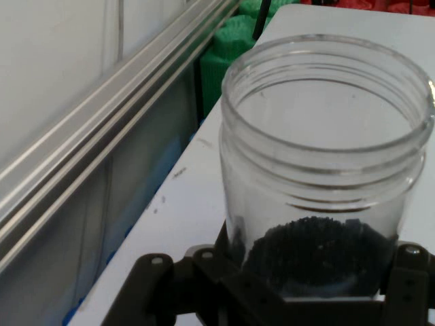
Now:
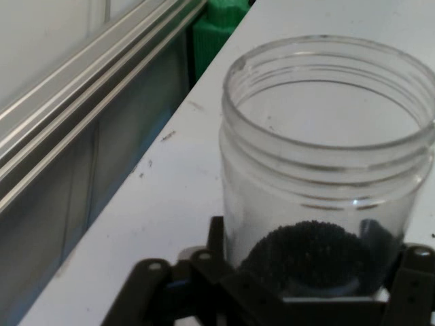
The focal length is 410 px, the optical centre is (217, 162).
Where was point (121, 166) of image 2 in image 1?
[133, 193]
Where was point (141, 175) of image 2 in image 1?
[155, 211]
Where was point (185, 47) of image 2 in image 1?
[193, 76]
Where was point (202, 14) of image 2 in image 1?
[208, 47]
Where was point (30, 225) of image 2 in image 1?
[48, 254]
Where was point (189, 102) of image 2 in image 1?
[198, 140]
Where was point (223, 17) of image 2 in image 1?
[229, 49]
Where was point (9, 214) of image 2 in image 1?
[30, 245]
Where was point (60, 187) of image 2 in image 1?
[76, 217]
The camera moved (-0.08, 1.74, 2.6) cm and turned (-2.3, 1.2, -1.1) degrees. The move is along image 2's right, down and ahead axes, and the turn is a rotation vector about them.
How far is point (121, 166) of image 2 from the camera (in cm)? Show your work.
In image 1: (133, 193)
Lens distortion: small
Without the rotation = (133, 193) rotated by (2.3, -1.2, 1.1) degrees = (124, 175)
Parallax in y = 175 - 166 = 9 px, too small to triangulate
Estimated depth ≈ 76.8 cm
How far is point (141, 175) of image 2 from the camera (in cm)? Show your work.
In image 1: (155, 211)
Lens distortion: small
Without the rotation = (155, 211) rotated by (2.3, -1.2, 1.1) degrees = (146, 193)
Parallax in y = 193 - 175 = 18 px
Pixels from centre = 193 - 162 = 31 px
Depth = (focal length * move down - pixels from centre * move ahead) / parallax = (410 * 1.74 - 31 * 2.6) / 18 = (713.4 - 80.6) / 18 = 632.8 / 18 = 35.2 cm
